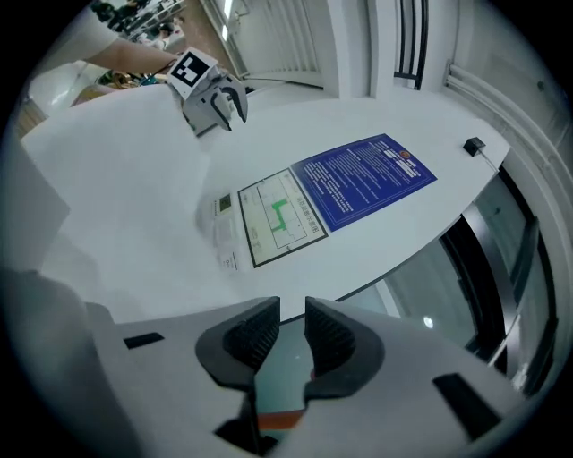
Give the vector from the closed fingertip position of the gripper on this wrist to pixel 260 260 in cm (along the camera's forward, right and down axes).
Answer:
(24.7, -7.2, 3.1)

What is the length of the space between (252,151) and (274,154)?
0.132 meters

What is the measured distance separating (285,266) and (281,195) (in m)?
0.221

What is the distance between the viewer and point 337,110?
625 mm

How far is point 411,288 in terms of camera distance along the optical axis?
1.469ft

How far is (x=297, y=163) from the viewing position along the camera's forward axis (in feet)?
1.545

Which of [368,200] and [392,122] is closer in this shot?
[368,200]

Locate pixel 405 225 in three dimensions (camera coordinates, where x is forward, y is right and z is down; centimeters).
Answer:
(30.0, 30.8, -1.0)

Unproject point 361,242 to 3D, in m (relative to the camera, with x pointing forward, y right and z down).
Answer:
(0.314, 0.176, 0.033)

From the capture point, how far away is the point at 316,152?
0.475 metres

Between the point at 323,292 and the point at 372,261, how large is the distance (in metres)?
0.139

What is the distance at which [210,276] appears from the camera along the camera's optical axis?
371 millimetres

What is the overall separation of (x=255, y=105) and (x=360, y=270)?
1562 mm

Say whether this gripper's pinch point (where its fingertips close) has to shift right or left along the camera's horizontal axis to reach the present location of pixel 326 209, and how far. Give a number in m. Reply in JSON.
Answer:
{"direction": "right", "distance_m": 0.107}

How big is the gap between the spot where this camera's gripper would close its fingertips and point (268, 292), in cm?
24.1

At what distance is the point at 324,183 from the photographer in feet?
1.327

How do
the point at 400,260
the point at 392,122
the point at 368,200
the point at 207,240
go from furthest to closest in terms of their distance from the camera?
the point at 392,122 → the point at 207,240 → the point at 368,200 → the point at 400,260

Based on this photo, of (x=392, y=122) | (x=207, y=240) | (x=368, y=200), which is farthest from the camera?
(x=392, y=122)

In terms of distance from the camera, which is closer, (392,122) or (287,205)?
(287,205)

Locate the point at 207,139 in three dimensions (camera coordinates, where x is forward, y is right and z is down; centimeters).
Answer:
(86.6, -66.5, -71.8)

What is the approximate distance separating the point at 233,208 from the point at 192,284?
29.7 cm

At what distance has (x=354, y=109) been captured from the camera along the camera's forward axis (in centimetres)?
60.3

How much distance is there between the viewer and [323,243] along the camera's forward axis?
0.334 metres

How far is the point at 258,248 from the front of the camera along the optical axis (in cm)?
36.9

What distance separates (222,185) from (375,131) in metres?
0.718

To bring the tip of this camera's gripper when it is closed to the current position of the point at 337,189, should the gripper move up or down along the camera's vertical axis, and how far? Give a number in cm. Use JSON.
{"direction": "up", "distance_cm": 17.5}

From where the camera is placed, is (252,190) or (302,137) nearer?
(252,190)
